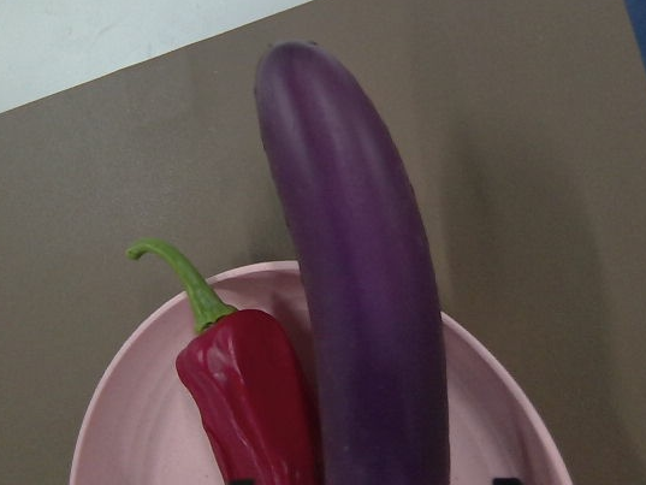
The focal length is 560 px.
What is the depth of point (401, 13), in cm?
24.3
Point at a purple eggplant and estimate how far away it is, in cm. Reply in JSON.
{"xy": [369, 268], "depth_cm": 12.8}
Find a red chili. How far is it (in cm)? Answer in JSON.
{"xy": [249, 401], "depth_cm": 19.2}
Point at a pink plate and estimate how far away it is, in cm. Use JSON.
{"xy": [141, 413], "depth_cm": 24.4}
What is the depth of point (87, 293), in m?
0.28
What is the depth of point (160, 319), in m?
0.23
